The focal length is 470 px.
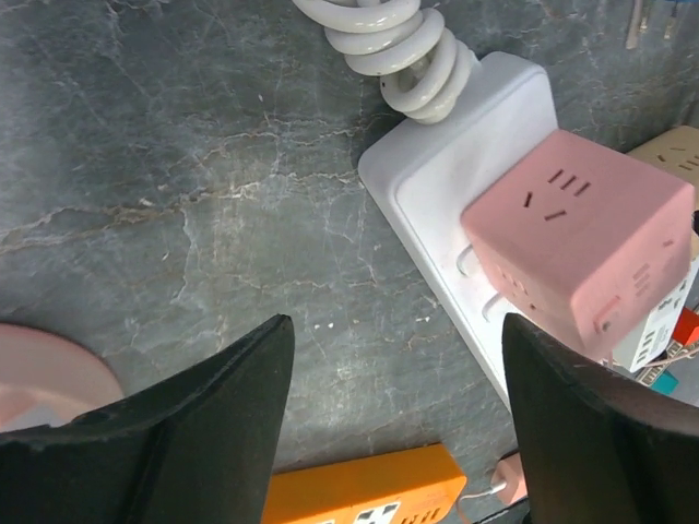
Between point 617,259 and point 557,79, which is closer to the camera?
point 617,259

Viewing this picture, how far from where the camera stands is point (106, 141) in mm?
149

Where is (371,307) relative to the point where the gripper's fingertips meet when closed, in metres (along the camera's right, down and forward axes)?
(-0.003, 0.003, 0.088)

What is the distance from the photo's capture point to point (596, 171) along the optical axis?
0.16 m

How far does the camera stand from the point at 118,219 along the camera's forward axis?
16.2 centimetres

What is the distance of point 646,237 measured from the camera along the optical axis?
0.481 feet

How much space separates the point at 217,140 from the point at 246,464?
0.342ft

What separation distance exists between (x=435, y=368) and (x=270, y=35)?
21.1 cm

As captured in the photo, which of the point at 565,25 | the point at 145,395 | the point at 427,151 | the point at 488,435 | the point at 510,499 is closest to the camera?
the point at 145,395

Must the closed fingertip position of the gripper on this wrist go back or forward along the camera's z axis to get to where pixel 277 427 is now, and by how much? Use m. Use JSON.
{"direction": "back", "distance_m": 0.020}

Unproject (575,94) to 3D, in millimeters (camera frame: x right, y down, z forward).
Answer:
(111, -83, 222)

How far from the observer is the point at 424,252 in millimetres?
190

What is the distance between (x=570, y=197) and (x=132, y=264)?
0.16 metres

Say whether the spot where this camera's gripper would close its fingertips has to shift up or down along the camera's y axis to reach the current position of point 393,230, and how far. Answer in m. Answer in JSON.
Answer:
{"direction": "up", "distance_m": 0.032}

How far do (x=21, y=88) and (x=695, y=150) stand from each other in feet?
0.98

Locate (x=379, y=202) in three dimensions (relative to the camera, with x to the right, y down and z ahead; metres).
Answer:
(0.012, -0.023, 0.184)

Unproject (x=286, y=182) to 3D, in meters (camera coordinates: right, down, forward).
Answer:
(-0.023, -0.030, 0.181)

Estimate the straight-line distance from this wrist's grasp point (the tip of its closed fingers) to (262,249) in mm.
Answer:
69

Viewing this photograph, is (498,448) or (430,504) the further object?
(498,448)

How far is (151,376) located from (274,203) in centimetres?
8.8

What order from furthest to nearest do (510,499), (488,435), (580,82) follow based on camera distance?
1. (510,499)
2. (488,435)
3. (580,82)

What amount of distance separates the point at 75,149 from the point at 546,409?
0.15 m

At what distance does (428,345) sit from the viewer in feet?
0.90

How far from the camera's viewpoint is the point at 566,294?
0.14 metres

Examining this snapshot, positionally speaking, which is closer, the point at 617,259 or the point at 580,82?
the point at 617,259

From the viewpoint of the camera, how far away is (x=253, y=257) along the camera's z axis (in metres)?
0.19

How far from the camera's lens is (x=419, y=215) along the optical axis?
0.18 metres
